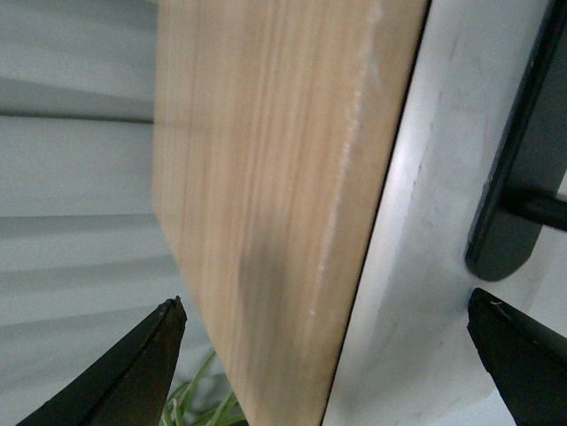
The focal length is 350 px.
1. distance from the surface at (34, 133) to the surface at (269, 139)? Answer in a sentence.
I'd say 285 millimeters.
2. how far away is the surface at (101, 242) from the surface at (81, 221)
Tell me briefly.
Around 29 millimeters.
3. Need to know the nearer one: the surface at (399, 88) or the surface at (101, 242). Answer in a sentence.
The surface at (399, 88) is in front.
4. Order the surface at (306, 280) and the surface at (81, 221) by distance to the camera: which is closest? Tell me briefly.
the surface at (306, 280)
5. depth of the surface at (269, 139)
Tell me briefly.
Roughly 96 millimeters from the viewpoint.
